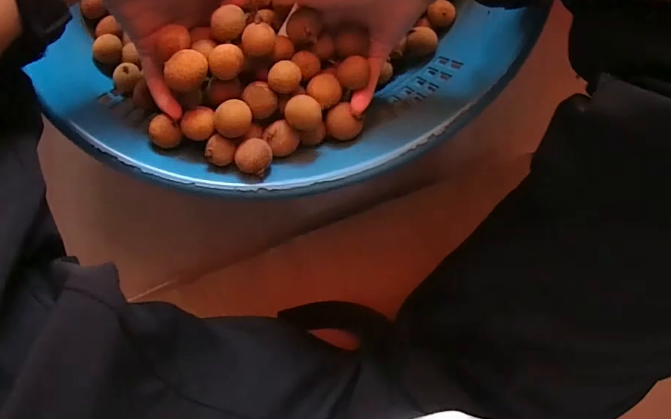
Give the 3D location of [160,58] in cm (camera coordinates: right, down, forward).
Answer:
(-10.4, -9.1, 24.4)

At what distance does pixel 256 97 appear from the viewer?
26.5cm

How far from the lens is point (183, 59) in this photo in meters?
0.239

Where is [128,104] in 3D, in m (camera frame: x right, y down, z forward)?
(-0.146, -0.076, 0.290)

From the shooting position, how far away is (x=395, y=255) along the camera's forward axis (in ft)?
1.357

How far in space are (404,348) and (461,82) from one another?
0.711 ft

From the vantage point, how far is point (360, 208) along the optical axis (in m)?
0.412

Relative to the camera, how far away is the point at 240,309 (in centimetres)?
42.4

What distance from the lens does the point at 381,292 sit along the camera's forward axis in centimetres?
41.5

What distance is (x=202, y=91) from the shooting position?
0.267 m

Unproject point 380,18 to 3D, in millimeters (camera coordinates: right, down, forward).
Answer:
(26, -120, 265)

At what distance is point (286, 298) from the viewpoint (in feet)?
1.379

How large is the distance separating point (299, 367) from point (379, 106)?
0.190m

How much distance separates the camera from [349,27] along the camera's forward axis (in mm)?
279
